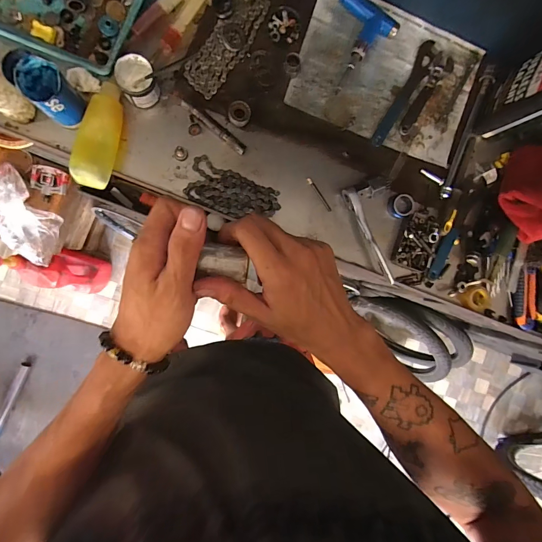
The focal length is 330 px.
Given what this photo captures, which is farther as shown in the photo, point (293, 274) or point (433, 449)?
point (433, 449)

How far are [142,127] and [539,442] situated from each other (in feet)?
6.70

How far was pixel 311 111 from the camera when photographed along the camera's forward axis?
52.9 centimetres

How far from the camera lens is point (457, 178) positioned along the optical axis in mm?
567

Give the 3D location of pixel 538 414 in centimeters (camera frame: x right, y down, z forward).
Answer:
(131.1, 70.5, 161.4)

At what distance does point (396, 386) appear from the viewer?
1.002ft

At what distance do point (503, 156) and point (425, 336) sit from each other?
2.126 ft

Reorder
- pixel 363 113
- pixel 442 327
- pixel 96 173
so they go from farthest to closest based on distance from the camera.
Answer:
pixel 442 327, pixel 363 113, pixel 96 173

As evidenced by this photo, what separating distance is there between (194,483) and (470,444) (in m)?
0.26

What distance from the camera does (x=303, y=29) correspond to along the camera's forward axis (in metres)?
0.52

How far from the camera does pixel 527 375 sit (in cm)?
157.5

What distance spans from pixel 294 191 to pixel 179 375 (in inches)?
13.03

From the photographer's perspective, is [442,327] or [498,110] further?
[442,327]

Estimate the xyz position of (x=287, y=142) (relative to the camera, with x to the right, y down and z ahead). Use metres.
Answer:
(0.027, -0.207, 0.532)

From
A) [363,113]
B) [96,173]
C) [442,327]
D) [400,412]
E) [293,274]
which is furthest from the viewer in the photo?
[442,327]

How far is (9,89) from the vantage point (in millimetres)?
427

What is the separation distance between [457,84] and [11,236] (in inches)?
41.85

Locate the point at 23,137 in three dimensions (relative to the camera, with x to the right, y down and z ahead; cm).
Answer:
(-37.3, -20.2, 49.7)

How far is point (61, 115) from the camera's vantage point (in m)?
0.45

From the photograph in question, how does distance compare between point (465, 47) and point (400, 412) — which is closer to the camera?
point (400, 412)

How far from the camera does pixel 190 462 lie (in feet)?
0.85

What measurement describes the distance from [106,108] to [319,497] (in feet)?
1.73

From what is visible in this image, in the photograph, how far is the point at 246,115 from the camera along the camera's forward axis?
0.52m
